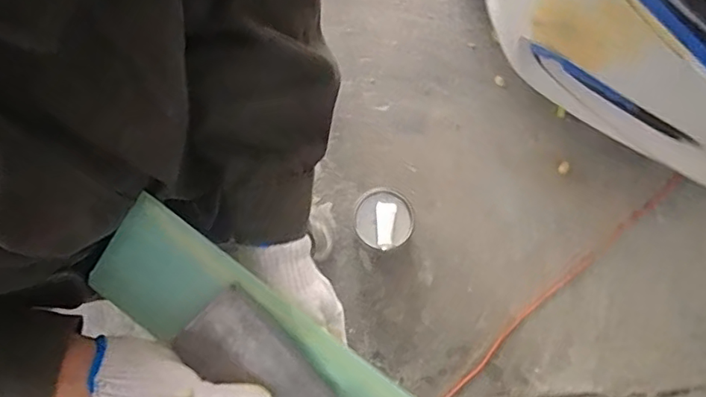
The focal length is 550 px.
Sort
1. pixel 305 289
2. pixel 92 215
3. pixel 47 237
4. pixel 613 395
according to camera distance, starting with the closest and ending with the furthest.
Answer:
pixel 47 237 → pixel 92 215 → pixel 305 289 → pixel 613 395

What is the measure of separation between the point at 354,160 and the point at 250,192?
106.4 cm

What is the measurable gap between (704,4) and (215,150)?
0.871 meters

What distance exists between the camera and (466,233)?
57.10 inches

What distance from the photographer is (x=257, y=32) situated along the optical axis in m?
0.379

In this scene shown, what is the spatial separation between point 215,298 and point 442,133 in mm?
1157

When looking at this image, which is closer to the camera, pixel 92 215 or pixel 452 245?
pixel 92 215

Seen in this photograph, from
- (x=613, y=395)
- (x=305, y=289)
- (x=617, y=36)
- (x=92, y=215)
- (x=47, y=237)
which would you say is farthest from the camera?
(x=613, y=395)

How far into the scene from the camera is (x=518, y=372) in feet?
4.595

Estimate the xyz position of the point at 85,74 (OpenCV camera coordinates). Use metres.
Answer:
(-0.133, -0.062, 0.272)

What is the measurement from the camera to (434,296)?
4.762 ft

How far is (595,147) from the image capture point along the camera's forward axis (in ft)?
4.901

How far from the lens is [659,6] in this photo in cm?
90.9

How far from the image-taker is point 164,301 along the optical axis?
446mm

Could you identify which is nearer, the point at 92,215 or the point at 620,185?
the point at 92,215

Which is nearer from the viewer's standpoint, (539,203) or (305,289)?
(305,289)

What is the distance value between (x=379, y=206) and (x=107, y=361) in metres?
0.955

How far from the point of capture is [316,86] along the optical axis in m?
0.422

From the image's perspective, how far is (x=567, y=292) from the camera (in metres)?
1.426

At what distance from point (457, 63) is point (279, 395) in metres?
1.288

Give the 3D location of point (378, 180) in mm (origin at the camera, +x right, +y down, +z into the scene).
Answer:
(70, -47, 1480)

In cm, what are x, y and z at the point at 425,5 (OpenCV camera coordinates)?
(20.8, -55.1, 156.1)

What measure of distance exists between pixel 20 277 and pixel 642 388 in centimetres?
148.8
